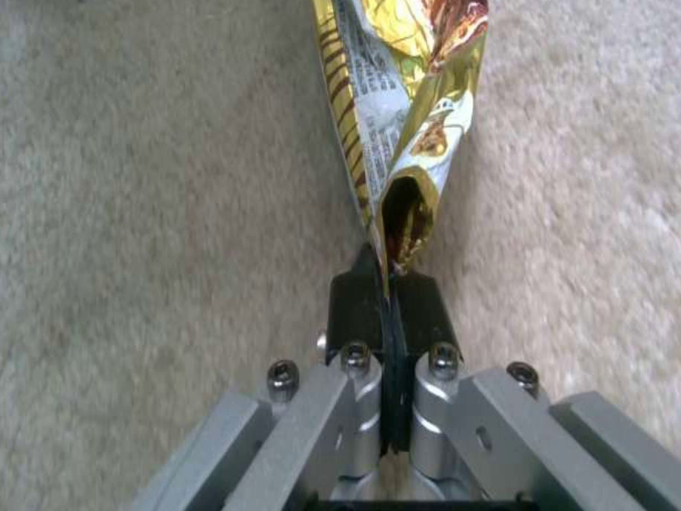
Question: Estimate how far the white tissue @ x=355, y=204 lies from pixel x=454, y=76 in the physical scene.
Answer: Not found

